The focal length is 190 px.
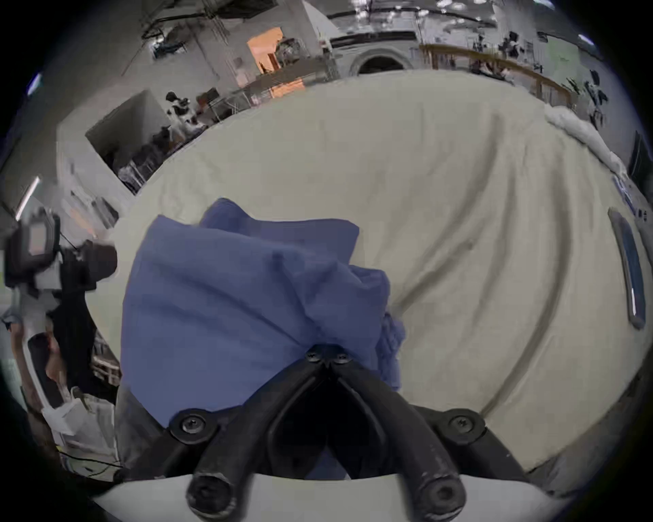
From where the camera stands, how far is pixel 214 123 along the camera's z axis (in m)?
3.83

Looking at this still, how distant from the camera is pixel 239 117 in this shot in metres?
0.58

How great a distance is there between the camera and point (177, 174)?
39.4 cm

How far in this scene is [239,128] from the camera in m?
0.43

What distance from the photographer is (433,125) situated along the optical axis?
200mm

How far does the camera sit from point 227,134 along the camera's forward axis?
0.45 metres
